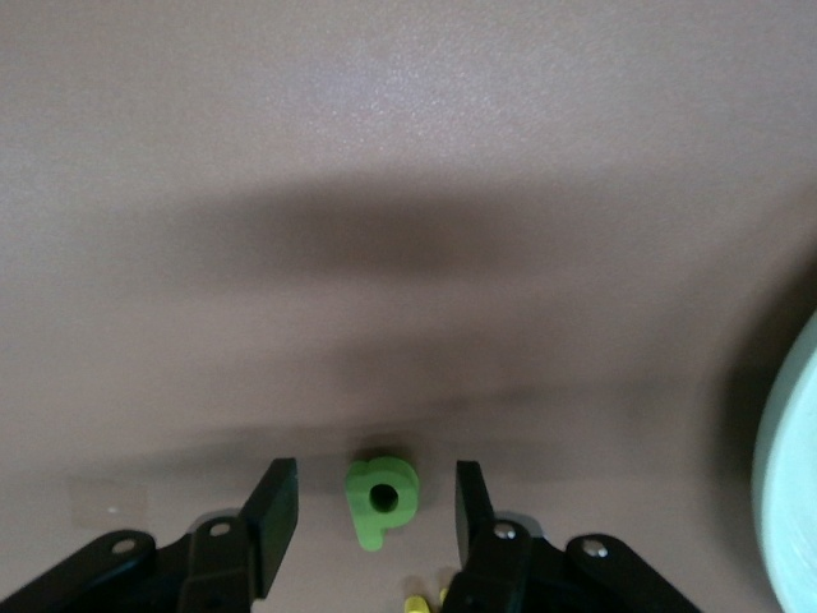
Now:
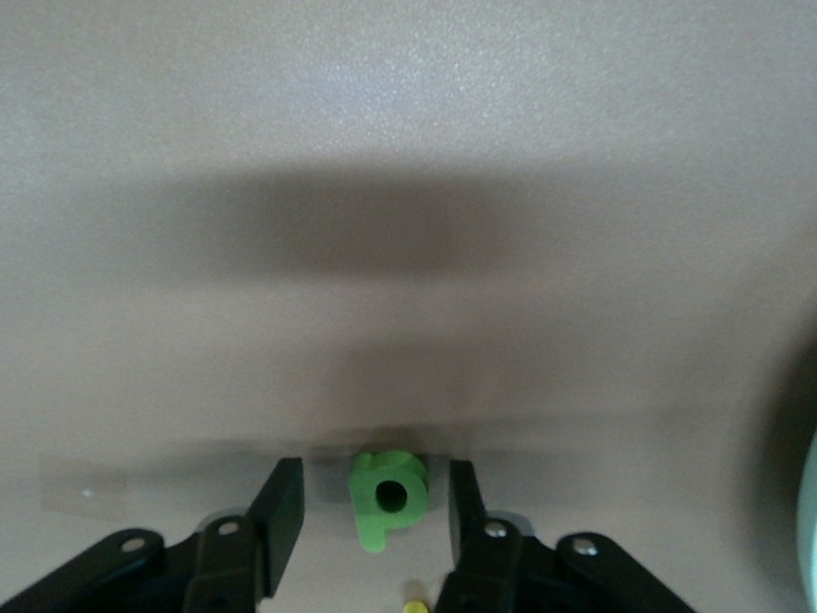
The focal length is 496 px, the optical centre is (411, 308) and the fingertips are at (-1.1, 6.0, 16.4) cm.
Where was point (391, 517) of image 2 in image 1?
[385, 518]
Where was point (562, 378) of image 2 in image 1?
[542, 372]
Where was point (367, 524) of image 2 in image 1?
[363, 524]
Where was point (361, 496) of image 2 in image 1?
[356, 498]
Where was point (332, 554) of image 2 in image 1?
[333, 552]
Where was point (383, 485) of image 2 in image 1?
[376, 488]
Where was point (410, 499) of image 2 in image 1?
[401, 501]
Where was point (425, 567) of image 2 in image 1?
[423, 563]
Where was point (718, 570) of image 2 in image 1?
[689, 544]
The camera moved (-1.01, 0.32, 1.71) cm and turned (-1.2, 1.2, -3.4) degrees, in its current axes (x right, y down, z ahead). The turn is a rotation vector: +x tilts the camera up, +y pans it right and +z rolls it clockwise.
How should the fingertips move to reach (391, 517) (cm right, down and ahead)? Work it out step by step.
In image 1: (385, 518)
Lens distortion: small
With the camera's turn undone = (385, 518) rotated by (1.2, -1.2, 3.4) degrees = (363, 504)
Shift in x = 363 - 391 = -28 px
Pixels from centre = 363 - 411 = -48 px
Depth = (focal length × move right - pixels from centre × move ahead) / shift = (496 × (-1.01) - (-48) × 1.71) / (-28) = (-500.96 - (-82.08)) / (-28) = -418.88 / (-28) = 15.0 cm
Right of the camera = (x - centre x) × depth / focal length = (391 - 411) × 15.0 / 496 = -0.6 cm
Down from the camera = (y - centre y) × depth / focal length = (517 - 308) × 15.0 / 496 = 6.3 cm
Offset = (right, down, depth) - fingertips = (-0.6, 6.3, 15.0) - (-1.1, 6.0, 16.4) = (0.5, 0.3, -1.4) cm
Would closing now pinch that exact spot? yes
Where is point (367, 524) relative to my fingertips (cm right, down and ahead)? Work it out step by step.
In image 1: (363, 524)
Lens distortion: small
With the camera's turn undone = (363, 524) rotated by (1.2, -1.2, 3.4) degrees = (341, 509)
Shift in x = 341 - 367 = -26 px
Pixels from centre = 341 - 411 = -70 px
Depth = (focal length × move right - pixels from centre × move ahead) / shift = (496 × (-1.01) - (-70) × 1.71) / (-26) = (-500.96 - (-119.7)) / (-26) = -381.26 / (-26) = 14.7 cm
Right of the camera = (x - centre x) × depth / focal length = (367 - 411) × 14.7 / 496 = -1.3 cm
Down from the camera = (y - centre y) × depth / focal length = (524 - 308) × 14.7 / 496 = 6.4 cm
Offset = (right, down, depth) - fingertips = (-1.3, 6.4, 14.7) - (-1.1, 6.0, 16.4) = (-0.2, 0.4, -1.7) cm
Would closing now pinch that exact spot? yes
